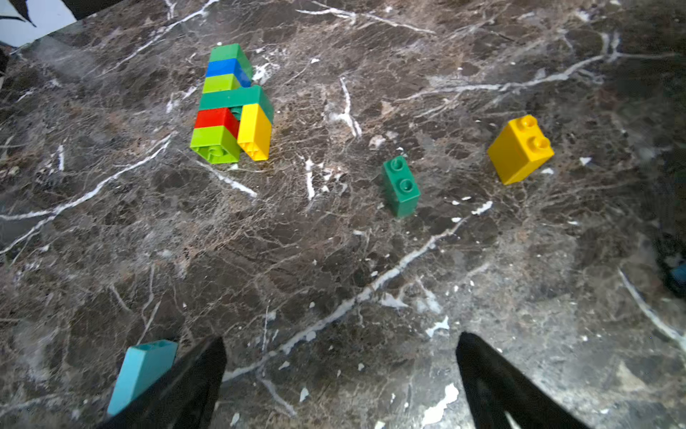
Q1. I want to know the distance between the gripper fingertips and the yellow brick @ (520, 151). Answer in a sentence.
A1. Measured at the fingertips, my distance to the yellow brick @ (520, 151) is 16.8 cm.

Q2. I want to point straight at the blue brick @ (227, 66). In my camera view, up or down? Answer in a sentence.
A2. To be aimed dead at the blue brick @ (227, 66), I should move in my camera view up.

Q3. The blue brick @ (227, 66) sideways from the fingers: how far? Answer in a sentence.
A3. Measured sideways from the fingers, the position of the blue brick @ (227, 66) is 11.1 cm to the left.

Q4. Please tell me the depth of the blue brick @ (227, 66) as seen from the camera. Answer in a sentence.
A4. By my estimate, the blue brick @ (227, 66) is 24.4 cm from the camera.

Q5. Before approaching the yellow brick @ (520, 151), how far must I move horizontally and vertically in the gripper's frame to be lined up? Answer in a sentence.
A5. It's 12.6 cm to the right and 4.6 cm up in the gripper's frame.

